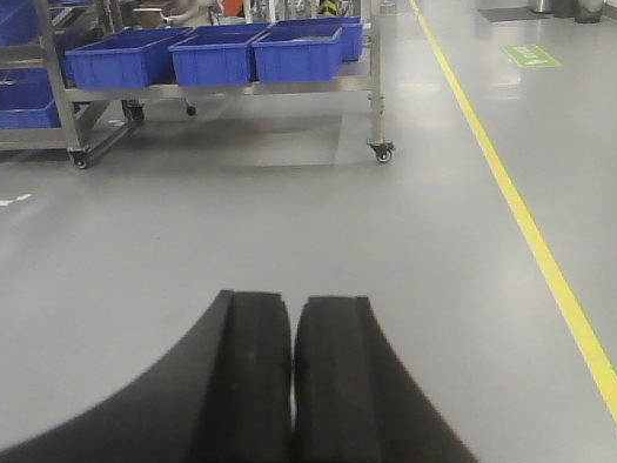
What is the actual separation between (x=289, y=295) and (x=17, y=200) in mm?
1453

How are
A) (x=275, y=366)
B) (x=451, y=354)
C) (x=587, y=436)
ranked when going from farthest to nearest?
1. (x=451, y=354)
2. (x=587, y=436)
3. (x=275, y=366)

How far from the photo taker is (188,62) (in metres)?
2.40

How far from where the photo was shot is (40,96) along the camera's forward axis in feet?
9.61

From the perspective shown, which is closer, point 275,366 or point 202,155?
point 275,366

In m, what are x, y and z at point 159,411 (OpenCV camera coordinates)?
(-0.019, 0.023, 0.075)

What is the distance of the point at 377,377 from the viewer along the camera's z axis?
3.49 inches

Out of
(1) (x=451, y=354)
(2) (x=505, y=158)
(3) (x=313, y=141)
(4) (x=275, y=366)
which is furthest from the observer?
(3) (x=313, y=141)

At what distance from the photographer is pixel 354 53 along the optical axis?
105.60 inches

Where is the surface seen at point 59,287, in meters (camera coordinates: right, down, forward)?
(-0.802, 0.180, 1.849)

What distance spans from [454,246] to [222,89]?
1.18 m

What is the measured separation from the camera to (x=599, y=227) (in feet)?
6.57

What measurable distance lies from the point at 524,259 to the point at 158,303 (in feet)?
3.73

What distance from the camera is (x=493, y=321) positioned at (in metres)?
1.60

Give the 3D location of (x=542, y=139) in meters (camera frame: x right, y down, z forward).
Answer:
(1.069, -0.426, 2.713)

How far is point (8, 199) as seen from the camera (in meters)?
2.49

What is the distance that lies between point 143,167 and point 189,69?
21.97 inches

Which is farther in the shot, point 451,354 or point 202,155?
point 202,155

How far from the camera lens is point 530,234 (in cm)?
198.9

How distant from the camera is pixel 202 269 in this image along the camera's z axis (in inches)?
74.48

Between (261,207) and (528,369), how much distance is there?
45.78 inches
